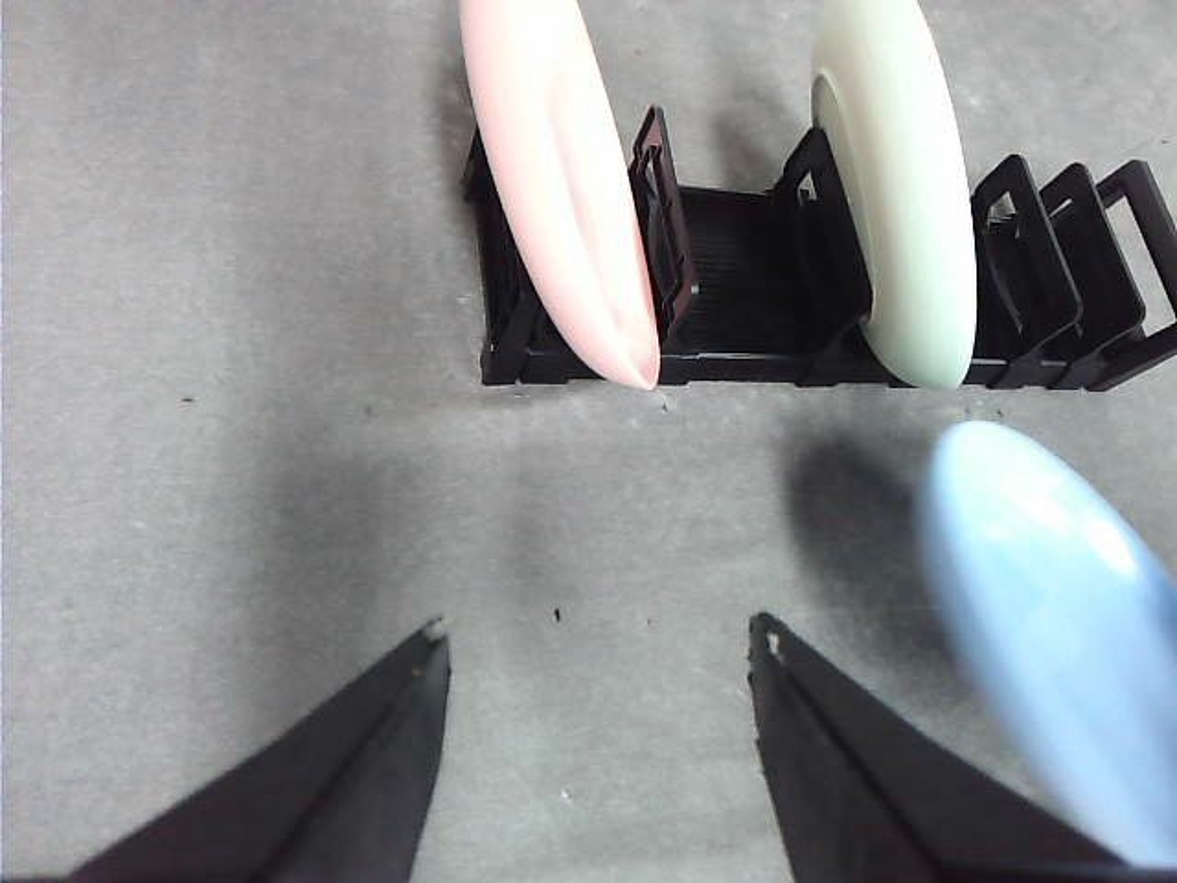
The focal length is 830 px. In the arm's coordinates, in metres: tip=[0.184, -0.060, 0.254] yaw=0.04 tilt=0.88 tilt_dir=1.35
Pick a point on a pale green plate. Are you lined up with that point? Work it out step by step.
Pale green plate: at (896, 184)
Going straight down, the gripper lands at: (427, 794)
Error right in the picture ≈ 0.140 m
Error up in the picture ≈ 0.203 m
Picture right, in the arm's axes = (cos(yaw), sin(yaw)) = (cos(0.04), sin(0.04)) = (0.999, 0.040)
Picture up, in the arm's axes = (-sin(yaw), cos(yaw)) = (-0.040, 0.999)
Move = error right × picture right + error up × picture up = 0.140 × (0.999, 0.040) + 0.203 × (-0.040, 0.999) = (0.132, 0.208) m
Goal = tip + move = (0.184, -0.060) + (0.132, 0.208) = (0.316, 0.148) m
Distance to move = √(0.132² + 0.208²) = 0.246 m
Lined up (within 0.02 m)? 0.246 ≥ 0.02, so no
